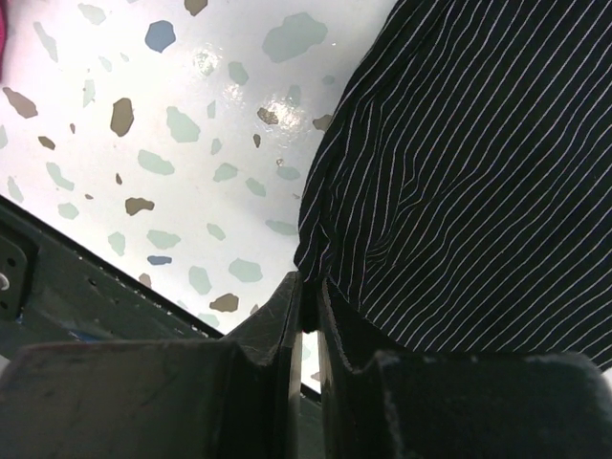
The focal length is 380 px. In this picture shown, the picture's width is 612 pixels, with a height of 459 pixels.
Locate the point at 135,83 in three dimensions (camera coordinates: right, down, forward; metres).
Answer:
(-0.086, -0.073, 0.179)

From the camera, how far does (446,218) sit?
0.170 m

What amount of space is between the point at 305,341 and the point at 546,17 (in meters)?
0.186

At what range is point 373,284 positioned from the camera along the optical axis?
0.187 meters

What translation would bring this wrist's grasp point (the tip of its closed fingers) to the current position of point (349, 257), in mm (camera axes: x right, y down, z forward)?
(19, -7, 34)

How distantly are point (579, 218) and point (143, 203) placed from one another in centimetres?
21.3

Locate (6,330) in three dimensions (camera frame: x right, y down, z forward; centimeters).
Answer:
(-22.3, 6.9, 26.9)

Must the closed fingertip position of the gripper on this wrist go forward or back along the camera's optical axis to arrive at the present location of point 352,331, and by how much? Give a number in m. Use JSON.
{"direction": "back", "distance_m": 0.062}

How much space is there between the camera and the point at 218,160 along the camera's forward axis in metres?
0.185

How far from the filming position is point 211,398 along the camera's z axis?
3.7 centimetres

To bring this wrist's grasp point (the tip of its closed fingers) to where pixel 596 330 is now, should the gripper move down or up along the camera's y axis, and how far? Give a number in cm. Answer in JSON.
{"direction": "down", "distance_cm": 2.7}

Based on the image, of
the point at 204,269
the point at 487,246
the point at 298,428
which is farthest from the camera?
the point at 298,428

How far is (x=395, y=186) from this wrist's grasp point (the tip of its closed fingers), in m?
0.058

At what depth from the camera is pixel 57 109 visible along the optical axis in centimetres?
19.5

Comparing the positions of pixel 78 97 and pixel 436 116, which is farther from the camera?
pixel 78 97

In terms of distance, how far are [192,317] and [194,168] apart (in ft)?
0.310

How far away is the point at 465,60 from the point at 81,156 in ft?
0.642

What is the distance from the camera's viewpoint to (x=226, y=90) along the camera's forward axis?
0.561 feet

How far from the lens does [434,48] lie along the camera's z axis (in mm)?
146

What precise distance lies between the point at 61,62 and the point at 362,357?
206 mm

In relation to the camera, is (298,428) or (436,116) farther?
(298,428)

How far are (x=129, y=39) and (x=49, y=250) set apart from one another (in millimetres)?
143

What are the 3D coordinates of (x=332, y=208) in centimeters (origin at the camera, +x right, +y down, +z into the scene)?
(0.9, -1.2, 17.6)

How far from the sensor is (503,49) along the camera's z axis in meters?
0.140

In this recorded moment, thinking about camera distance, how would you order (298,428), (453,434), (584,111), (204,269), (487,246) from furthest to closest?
(298,428) > (204,269) > (487,246) > (584,111) > (453,434)

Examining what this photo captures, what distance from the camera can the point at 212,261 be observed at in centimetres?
21.0

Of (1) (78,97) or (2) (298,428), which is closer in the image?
(1) (78,97)
